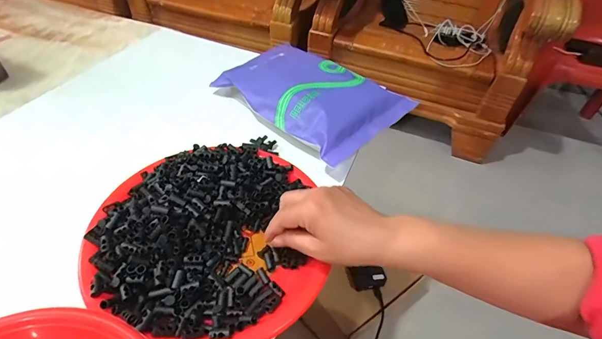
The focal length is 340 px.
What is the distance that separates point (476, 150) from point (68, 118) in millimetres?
1242

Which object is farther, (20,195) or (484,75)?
(484,75)

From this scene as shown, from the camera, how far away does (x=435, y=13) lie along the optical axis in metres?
1.498

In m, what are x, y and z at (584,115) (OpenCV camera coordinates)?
(1.224, -0.231, 1.474)

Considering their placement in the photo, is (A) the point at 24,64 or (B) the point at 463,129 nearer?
(A) the point at 24,64

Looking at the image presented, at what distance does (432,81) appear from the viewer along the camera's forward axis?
117.6 cm

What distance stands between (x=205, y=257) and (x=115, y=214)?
4.21 inches

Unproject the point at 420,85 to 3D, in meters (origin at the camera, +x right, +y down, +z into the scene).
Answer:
(0.419, -0.294, 1.200)

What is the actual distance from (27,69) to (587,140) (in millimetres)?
1970

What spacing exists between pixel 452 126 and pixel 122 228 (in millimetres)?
1158

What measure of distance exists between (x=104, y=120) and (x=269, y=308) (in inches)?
18.29

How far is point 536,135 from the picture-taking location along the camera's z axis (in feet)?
4.779

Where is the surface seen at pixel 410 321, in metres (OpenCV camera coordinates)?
(0.234, 0.323, 0.726)

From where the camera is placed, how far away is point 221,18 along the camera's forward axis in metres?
1.322

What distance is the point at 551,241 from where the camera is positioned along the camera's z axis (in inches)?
12.05

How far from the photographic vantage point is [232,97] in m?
0.600

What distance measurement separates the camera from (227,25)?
4.394ft

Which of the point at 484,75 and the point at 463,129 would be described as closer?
the point at 484,75

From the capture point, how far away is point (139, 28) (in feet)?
2.642

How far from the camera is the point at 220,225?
373 mm

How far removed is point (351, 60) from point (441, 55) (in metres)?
0.316

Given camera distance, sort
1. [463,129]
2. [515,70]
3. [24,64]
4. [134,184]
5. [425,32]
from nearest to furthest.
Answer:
[134,184], [24,64], [515,70], [463,129], [425,32]

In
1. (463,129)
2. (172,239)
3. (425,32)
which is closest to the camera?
(172,239)
